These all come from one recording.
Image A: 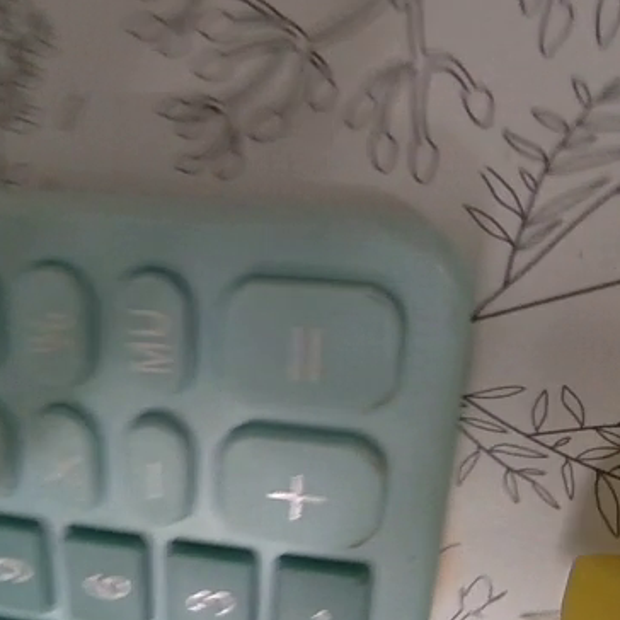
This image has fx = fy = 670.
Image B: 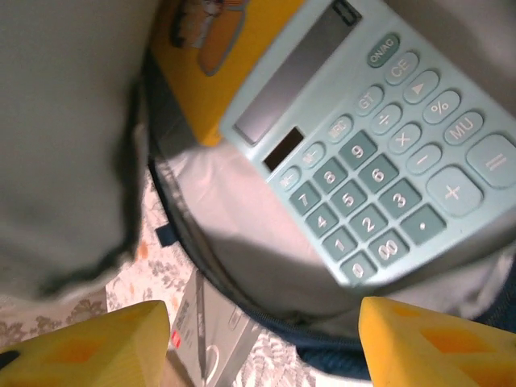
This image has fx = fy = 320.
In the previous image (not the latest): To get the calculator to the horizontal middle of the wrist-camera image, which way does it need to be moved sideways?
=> right
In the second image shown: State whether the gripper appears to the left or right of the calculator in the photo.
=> left
